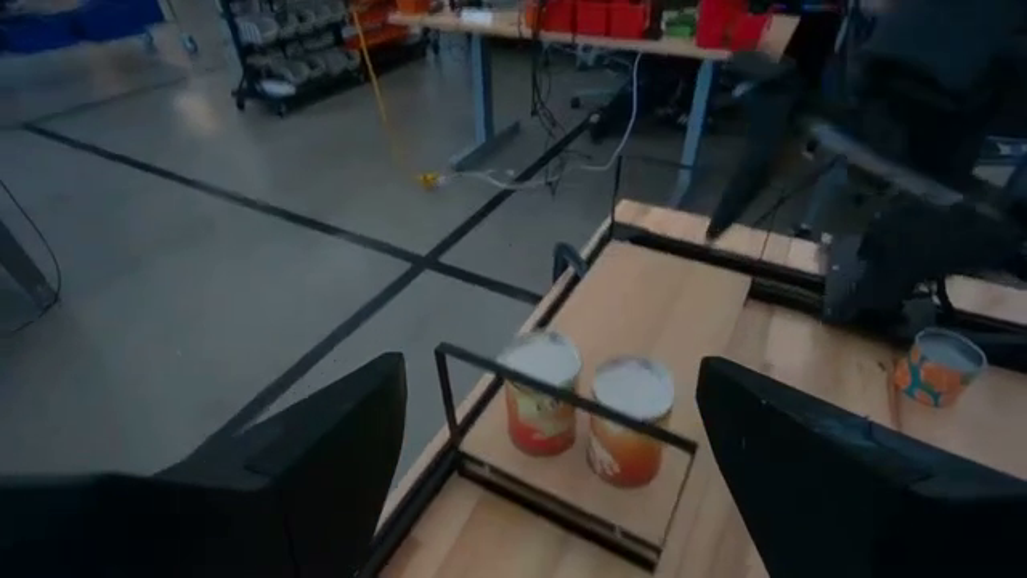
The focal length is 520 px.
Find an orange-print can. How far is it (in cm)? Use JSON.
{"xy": [942, 363], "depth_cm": 55.2}
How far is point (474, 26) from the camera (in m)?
2.42
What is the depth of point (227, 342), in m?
1.89
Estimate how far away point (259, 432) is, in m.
0.07
